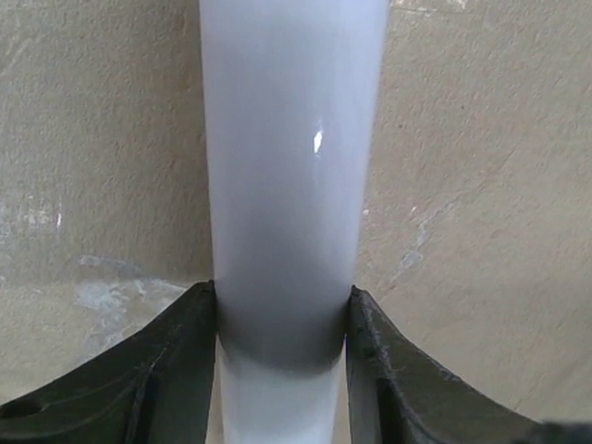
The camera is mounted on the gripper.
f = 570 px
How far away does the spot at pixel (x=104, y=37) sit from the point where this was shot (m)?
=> I'd estimate 0.121 m.
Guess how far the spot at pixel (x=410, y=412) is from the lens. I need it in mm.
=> 72 mm or so.
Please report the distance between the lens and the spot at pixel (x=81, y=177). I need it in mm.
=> It's about 135 mm away.
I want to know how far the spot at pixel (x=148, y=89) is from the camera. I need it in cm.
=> Around 12.9 cm.
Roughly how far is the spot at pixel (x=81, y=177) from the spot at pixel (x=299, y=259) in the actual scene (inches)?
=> Estimated: 2.2 in.
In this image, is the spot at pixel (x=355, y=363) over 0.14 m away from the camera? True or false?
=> false
